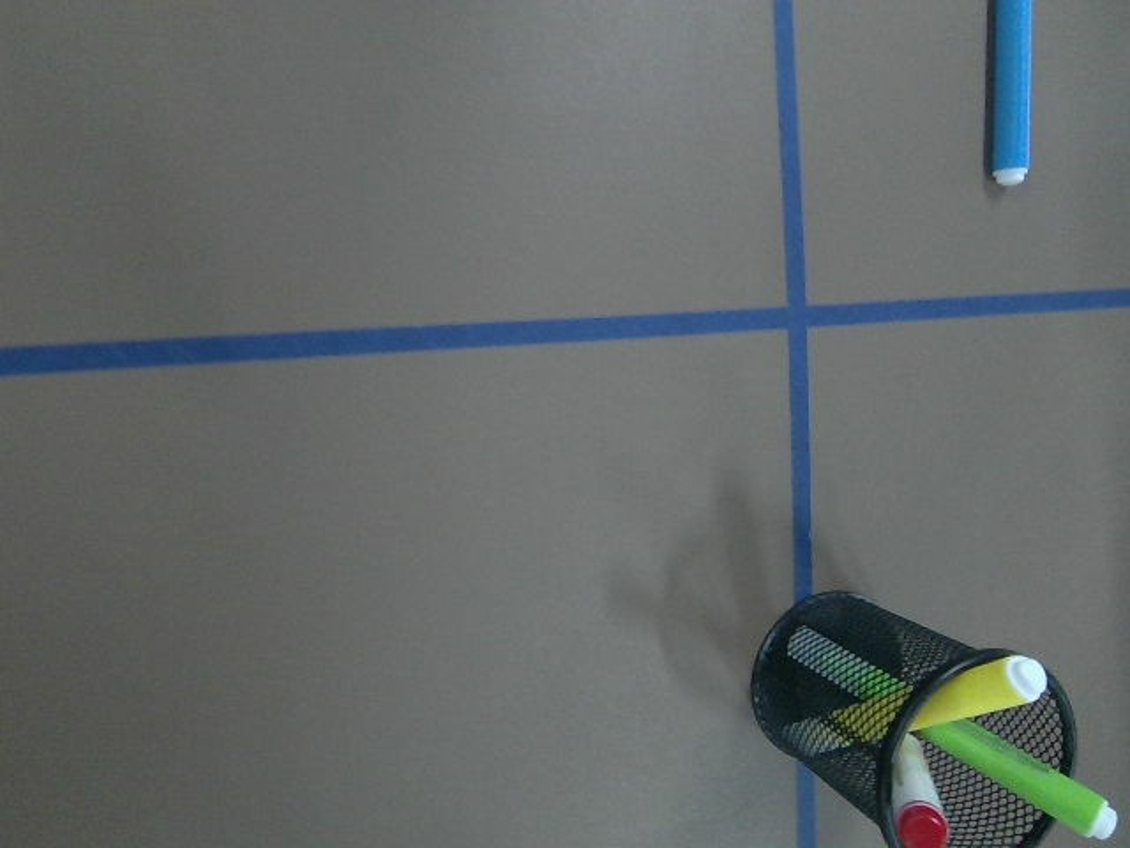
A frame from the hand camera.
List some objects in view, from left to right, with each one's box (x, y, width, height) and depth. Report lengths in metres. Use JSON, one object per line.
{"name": "black mesh pen holder", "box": [750, 592, 325, 256], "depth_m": 0.348}
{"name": "green marker", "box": [787, 627, 331, 212], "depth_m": 0.301}
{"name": "yellow marker", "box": [826, 655, 221, 85], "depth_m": 0.282}
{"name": "red marker", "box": [892, 735, 58, 113], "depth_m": 0.288}
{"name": "blue marker", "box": [992, 0, 41, 186], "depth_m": 0.389}

